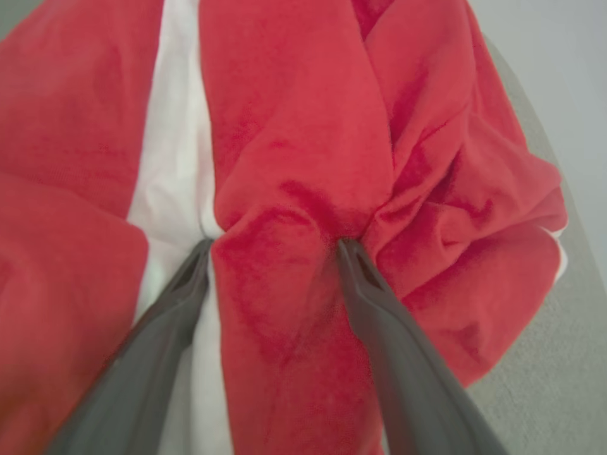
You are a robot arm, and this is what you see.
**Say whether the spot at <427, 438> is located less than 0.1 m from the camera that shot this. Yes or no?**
Yes.

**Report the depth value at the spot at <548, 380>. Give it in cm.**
About 15.3 cm.

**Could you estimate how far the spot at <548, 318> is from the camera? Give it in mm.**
About 162 mm.

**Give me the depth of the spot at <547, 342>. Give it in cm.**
About 15.8 cm.

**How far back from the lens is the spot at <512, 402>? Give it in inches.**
About 5.3 in.

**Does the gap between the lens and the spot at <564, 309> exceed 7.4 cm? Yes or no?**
Yes.

